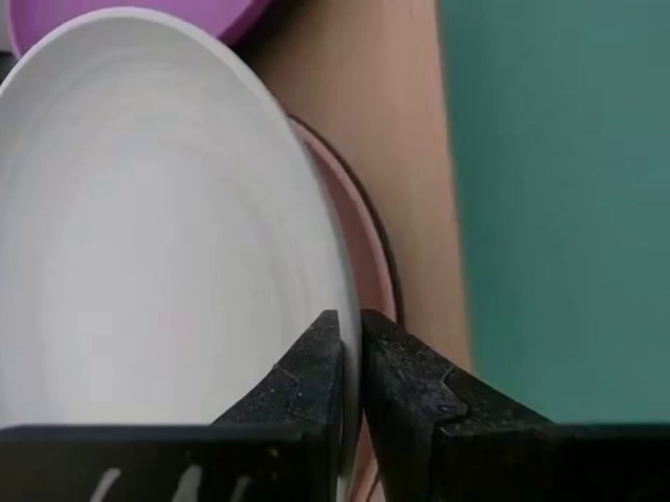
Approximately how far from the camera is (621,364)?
25.3 centimetres

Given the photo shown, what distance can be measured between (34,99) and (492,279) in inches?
9.97

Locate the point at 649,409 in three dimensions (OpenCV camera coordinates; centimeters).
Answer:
(16.8, 8.5, 24.5)

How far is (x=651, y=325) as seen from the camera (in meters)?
0.249

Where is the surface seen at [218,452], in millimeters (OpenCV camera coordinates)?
(-9, 16, 35)

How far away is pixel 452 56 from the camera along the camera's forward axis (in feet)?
1.029

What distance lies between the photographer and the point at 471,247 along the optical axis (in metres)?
0.295

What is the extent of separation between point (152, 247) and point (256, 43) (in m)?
0.113

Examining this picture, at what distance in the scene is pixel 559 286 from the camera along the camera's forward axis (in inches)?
10.65

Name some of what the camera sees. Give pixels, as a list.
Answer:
- pink plate (377, 279)

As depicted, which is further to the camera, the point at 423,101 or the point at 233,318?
the point at 423,101

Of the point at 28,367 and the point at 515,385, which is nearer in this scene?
the point at 28,367

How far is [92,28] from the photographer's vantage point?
0.415 feet

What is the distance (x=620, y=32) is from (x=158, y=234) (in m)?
0.285

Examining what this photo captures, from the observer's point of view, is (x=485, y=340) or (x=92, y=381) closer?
(x=92, y=381)

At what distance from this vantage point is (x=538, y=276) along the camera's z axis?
27.6cm

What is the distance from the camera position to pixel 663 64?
0.852 ft

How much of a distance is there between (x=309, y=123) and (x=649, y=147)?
19.9cm
